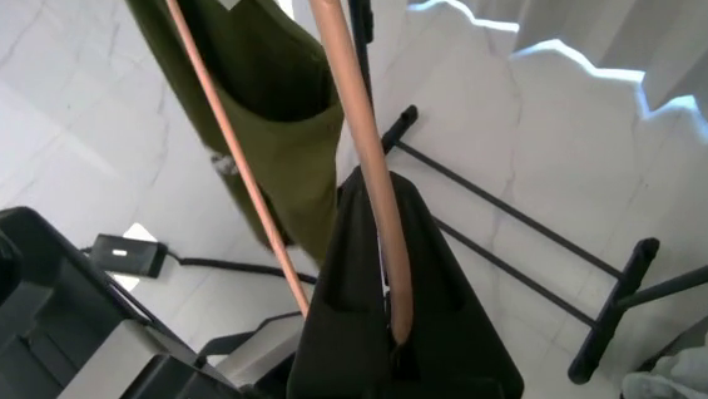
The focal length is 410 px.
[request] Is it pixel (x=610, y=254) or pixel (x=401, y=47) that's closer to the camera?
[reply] It looks like pixel (x=610, y=254) is nearer.
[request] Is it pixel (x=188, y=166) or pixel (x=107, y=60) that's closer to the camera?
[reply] It looks like pixel (x=188, y=166) is nearer.
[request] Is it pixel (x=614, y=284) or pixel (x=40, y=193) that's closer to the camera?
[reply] It looks like pixel (x=614, y=284) is nearer.
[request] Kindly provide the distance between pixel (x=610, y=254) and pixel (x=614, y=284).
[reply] Just about 0.08 m.
